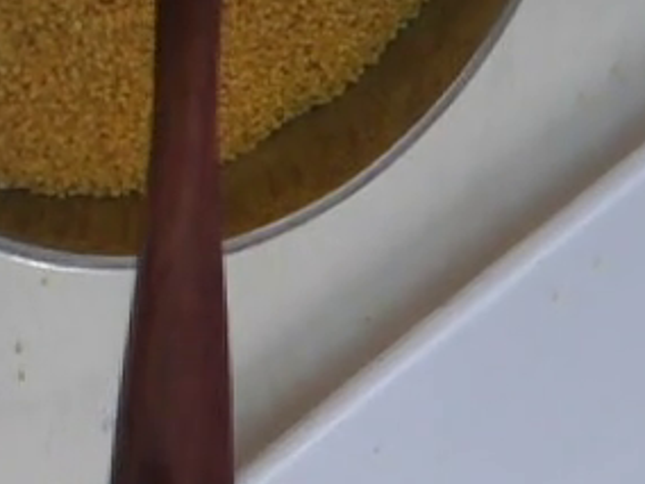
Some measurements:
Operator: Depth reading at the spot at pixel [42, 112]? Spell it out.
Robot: Nineteen centimetres.
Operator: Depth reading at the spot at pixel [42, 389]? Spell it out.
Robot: Twenty-seven centimetres.
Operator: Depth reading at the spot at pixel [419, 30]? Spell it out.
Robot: Twenty-two centimetres.
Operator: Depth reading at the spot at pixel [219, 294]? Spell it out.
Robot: Eleven centimetres.
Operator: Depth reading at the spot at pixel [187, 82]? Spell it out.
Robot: Eleven centimetres.
